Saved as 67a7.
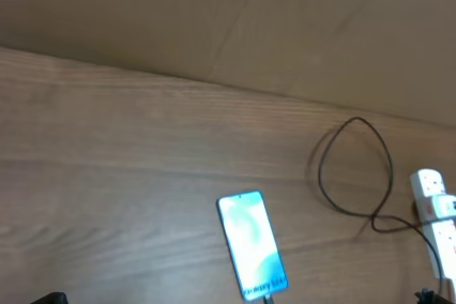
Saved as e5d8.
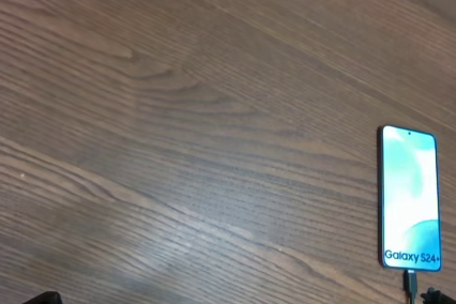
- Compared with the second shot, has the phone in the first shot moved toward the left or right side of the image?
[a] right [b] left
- [b]
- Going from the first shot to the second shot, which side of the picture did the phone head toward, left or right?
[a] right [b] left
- [a]
